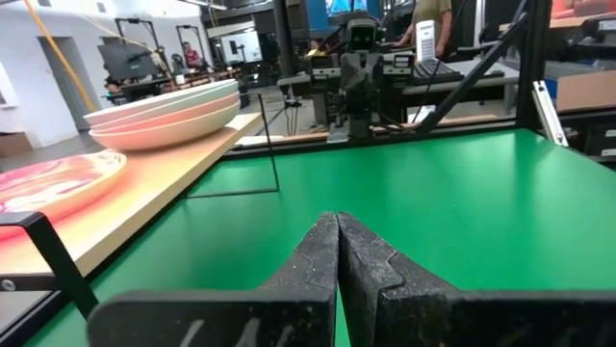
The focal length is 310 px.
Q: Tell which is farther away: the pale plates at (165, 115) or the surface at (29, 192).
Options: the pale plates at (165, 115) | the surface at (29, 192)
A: the pale plates at (165, 115)
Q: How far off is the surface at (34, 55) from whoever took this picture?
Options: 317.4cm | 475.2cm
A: 475.2cm
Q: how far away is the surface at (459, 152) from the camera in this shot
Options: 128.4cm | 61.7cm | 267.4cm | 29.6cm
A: 61.7cm
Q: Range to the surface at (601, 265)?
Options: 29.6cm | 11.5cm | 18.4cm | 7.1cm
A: 29.6cm
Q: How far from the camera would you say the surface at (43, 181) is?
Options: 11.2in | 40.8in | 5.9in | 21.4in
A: 11.2in
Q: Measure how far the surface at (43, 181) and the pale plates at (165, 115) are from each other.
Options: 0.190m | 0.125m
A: 0.125m
